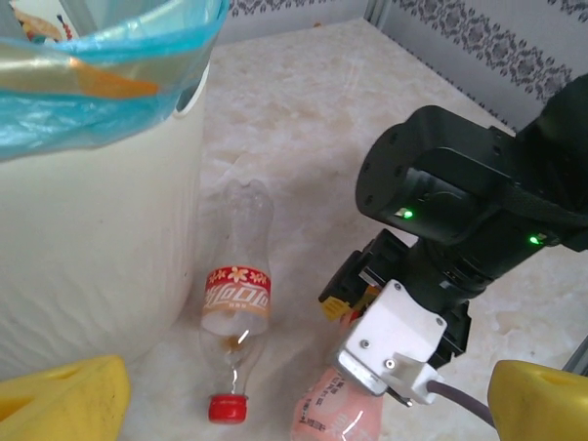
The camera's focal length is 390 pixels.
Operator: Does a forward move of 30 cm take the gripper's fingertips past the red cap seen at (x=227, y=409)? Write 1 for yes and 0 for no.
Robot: 1
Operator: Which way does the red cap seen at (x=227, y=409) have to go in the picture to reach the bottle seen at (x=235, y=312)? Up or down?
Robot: up
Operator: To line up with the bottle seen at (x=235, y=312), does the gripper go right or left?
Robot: left
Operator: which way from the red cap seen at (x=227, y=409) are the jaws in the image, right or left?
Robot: right
